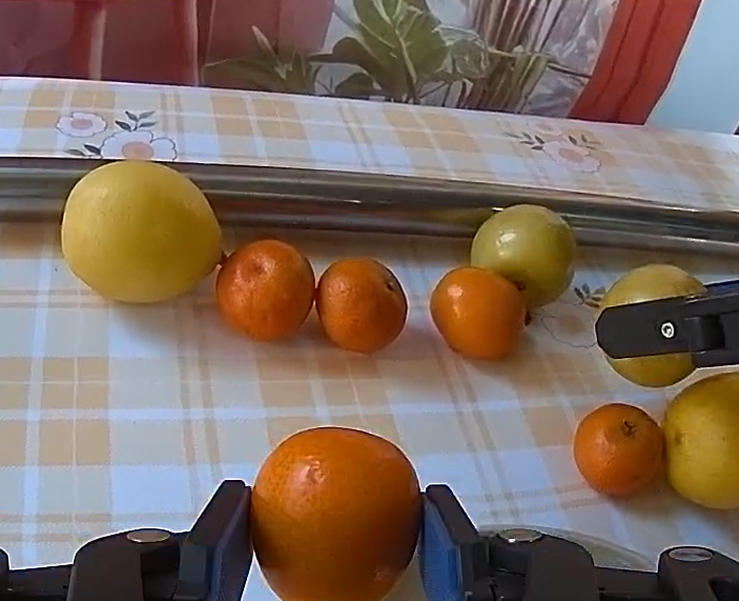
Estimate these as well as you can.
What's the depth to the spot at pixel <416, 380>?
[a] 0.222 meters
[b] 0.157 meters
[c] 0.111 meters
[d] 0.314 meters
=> [d] 0.314 meters
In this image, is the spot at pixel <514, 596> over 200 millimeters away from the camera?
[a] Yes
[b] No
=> [b] No
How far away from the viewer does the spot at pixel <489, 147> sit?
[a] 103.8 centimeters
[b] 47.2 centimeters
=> [b] 47.2 centimeters
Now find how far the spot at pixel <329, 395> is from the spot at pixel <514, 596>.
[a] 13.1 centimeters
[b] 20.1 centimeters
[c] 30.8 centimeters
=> [b] 20.1 centimeters
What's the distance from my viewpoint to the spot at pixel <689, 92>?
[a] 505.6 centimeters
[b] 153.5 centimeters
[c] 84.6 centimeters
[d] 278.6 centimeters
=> [c] 84.6 centimeters
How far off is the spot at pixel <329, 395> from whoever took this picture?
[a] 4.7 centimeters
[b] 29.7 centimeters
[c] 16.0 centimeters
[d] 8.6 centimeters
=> [b] 29.7 centimeters
